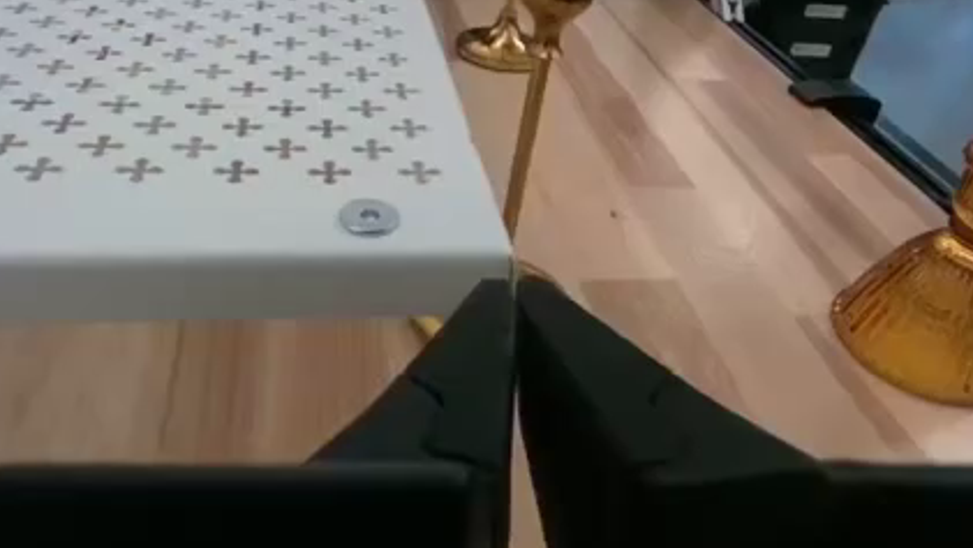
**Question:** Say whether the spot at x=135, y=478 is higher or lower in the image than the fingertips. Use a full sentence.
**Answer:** In the image, the spot at x=135, y=478 appears lower than the fingertips.

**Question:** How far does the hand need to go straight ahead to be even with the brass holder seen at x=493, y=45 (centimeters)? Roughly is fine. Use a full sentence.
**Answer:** In the pointing direction, the distance still to close between the jaws and the brass holder seen at x=493, y=45 is 45 cm.

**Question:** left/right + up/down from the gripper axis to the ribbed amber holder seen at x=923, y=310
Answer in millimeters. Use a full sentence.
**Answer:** The gripper should go 185 mm to the right and 96 mm down.

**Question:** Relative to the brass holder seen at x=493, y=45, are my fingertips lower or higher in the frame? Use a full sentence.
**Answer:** In the frame, the fingertips appear lower than the brass holder seen at x=493, y=45.

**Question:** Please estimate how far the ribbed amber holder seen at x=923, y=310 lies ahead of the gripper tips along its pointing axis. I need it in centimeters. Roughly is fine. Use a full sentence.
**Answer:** In the pointing direction, the distance still to close between the jaws and the ribbed amber holder seen at x=923, y=310 is 17 cm.

